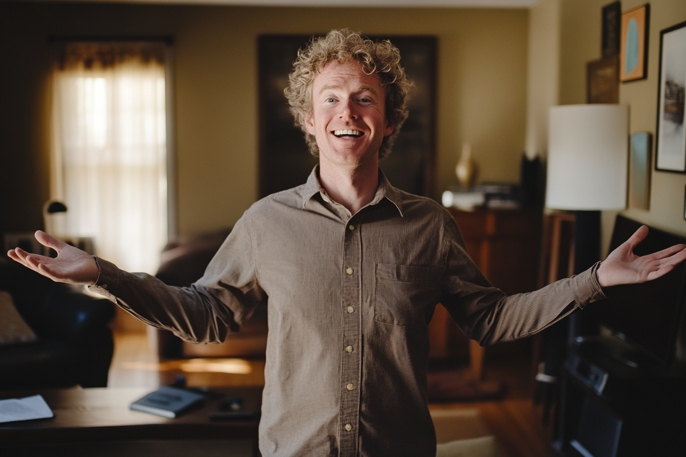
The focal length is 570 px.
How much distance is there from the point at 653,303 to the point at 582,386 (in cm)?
48

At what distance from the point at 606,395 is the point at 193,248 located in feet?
9.34

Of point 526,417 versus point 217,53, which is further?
point 217,53

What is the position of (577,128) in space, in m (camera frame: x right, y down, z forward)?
(1.10, -0.47, 2.65)

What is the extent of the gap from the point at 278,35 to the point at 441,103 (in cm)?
143

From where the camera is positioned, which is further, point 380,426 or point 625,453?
point 625,453

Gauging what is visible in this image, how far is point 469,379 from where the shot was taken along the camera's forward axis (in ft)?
12.2

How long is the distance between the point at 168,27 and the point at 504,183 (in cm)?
295

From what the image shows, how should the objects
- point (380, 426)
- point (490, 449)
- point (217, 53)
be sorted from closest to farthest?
point (380, 426) < point (490, 449) < point (217, 53)

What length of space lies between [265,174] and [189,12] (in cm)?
144

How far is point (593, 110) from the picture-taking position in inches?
104

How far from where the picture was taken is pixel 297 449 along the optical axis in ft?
4.07

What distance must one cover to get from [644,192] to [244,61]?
10.4ft

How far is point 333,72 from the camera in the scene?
135 centimetres

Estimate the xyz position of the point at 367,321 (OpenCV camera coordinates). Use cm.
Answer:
(5, 21, 127)

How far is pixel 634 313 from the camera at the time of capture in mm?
2395

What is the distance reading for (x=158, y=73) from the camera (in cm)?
458

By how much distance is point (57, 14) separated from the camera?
14.7ft

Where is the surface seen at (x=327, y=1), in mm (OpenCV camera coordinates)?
(-123, -1799, 4473)

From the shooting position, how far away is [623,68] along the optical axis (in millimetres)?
2943

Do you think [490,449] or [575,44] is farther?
[575,44]

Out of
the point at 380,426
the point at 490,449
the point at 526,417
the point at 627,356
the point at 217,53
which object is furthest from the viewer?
the point at 217,53

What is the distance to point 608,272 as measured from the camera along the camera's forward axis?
1251 mm
